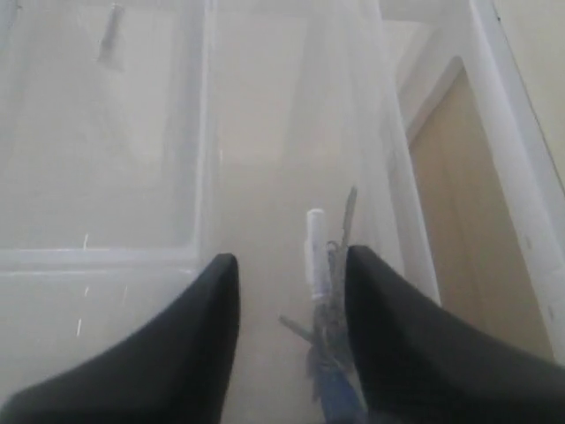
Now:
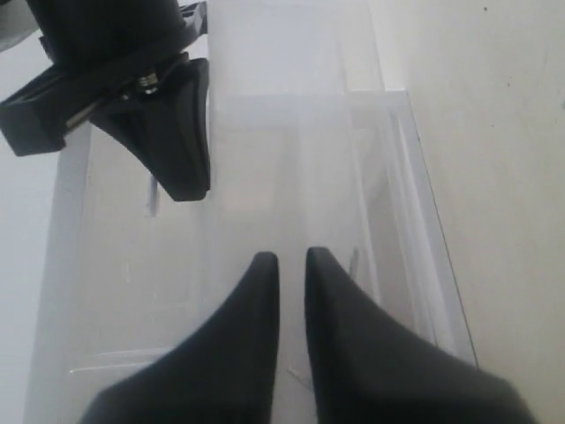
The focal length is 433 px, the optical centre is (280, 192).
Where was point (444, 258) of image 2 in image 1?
[548, 168]
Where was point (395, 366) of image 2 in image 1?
on the gripper
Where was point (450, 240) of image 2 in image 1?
[560, 139]
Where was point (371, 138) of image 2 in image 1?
[424, 34]
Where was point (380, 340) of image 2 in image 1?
on the gripper
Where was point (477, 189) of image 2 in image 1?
out of view
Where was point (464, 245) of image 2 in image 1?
out of view
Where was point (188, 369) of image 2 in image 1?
on the gripper
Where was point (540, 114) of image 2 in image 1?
out of view
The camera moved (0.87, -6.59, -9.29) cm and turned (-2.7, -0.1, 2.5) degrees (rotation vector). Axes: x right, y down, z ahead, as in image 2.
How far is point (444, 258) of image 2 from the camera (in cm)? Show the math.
Same point in image 1: (548, 168)
Lens distortion: small
With the camera's turn undone = (548, 168) rotated by (2.7, 0.1, -2.5) degrees = (548, 136)
Disparity in y = 136 - 258 = -122 px
Pixels from centre = 136 - 192 = -56 px
Depth = (focal length * move down - pixels from centre * move ahead) / disparity = (433 * (-6.59) - (-56) * (-9.29)) / (-122) = (-2853.47 - 520.24) / (-122) = -3373.71 / (-122) = 27.7 cm
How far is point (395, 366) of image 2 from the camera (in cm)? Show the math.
Same point in image 1: it moves with the camera, so can't triangulate
Depth: about 6.2 cm
